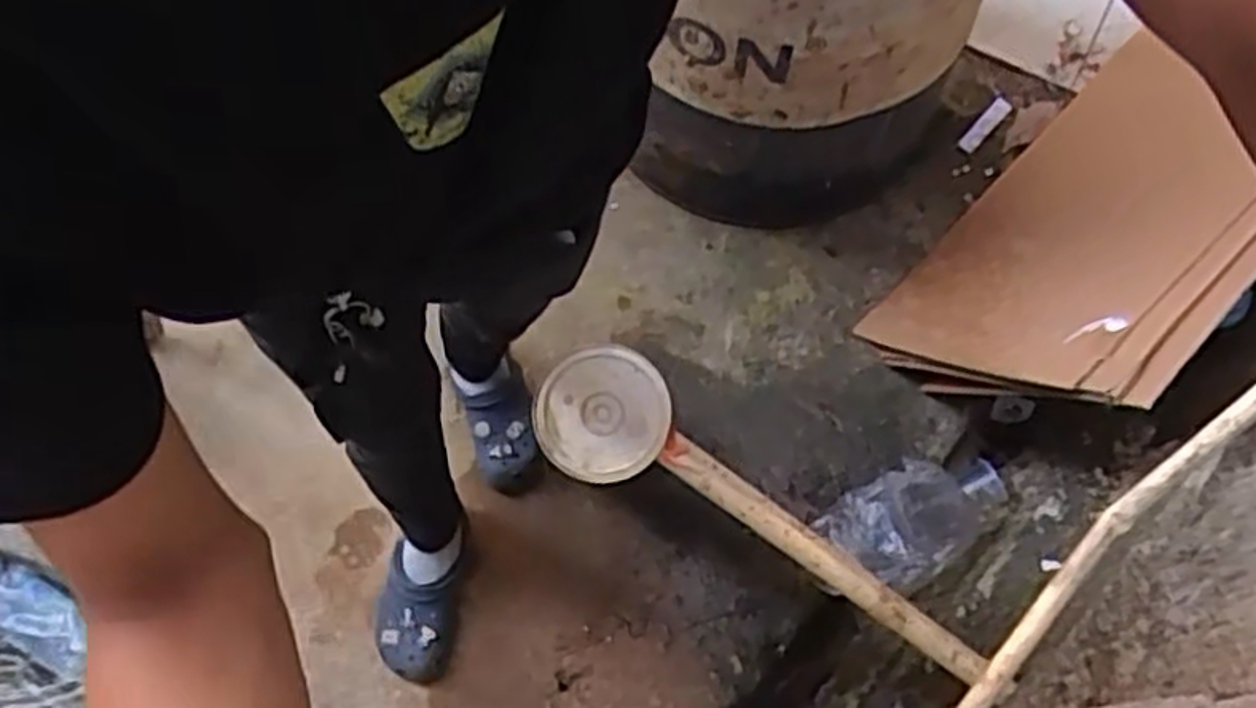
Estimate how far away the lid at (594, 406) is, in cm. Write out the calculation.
Opposite edges: (533, 414), (673, 414)
Actual size ≈ 17.5 cm
Apparent size = 673 − 533 = 140 px
Focal length ≈ 1010 px
Depth = focal length × actual size ÷ apparent size = 1010 × 17.5 ÷ 140 = 126.2 cm
